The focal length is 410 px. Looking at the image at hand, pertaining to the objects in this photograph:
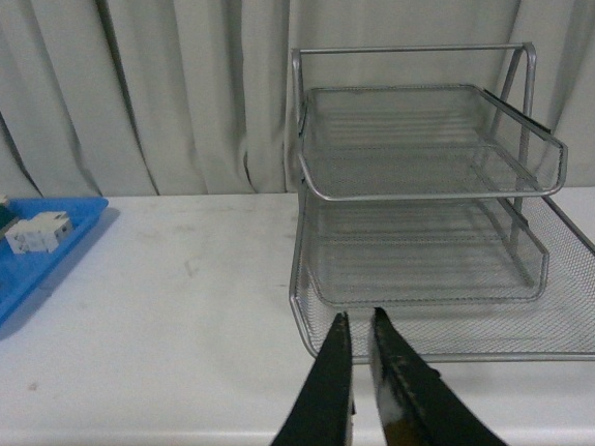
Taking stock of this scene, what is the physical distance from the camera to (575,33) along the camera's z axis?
0.59m

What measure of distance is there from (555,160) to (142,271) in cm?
52.1

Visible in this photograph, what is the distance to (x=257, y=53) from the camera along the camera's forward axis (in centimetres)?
60.9

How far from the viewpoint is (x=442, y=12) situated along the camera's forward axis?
1.917 ft

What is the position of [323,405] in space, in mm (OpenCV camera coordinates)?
(4, 30, 68)

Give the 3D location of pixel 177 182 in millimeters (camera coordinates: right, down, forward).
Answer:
(-218, -73, 756)

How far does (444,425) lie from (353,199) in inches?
13.06

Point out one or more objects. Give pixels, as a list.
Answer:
- rack (432, 182)

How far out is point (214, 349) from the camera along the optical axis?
0.45m

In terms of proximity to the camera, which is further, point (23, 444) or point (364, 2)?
point (364, 2)

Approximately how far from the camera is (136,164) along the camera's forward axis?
28.76 inches

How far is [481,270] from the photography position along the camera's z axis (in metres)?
0.54

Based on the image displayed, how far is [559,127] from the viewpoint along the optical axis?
0.65 meters

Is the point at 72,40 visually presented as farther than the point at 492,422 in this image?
Yes

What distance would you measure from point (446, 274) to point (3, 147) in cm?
74.3

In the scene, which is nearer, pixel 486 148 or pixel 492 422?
pixel 492 422

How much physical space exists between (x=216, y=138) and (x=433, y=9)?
0.38 metres

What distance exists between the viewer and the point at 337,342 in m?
0.09
